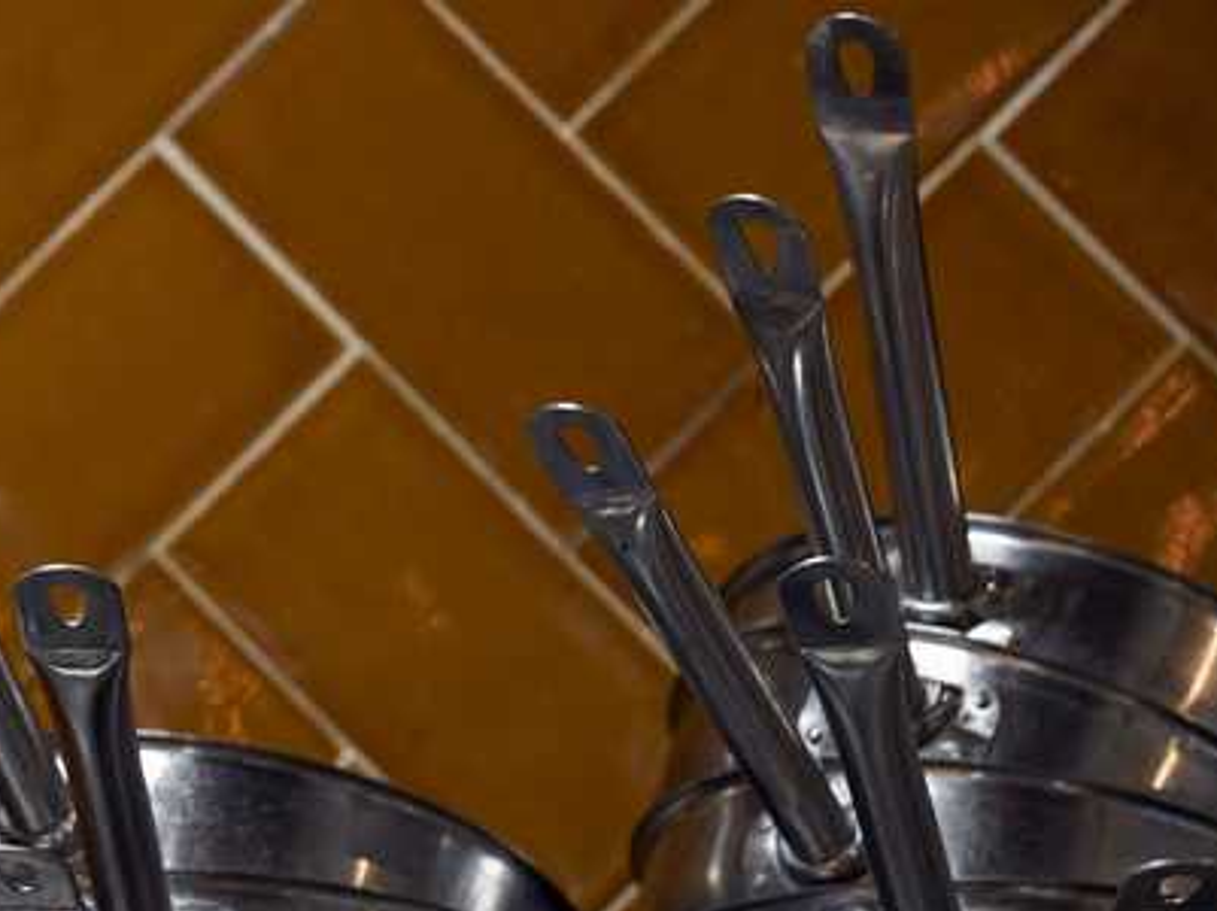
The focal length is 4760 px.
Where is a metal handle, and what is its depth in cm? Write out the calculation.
Position in the image: (893, 299)
Endpoints: (851, 13), (948, 614)
Apparent size = sqrt((948 - 851)^2 + (614 - 13)^2) = 609 px
Real size ≈ 18.0 cm
Depth = focal length * real size / apparent size = 4760 * 18.0 / 609 = 140.7 cm
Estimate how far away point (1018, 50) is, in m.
1.755
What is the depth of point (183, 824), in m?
1.422
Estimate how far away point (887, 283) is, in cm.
140.5
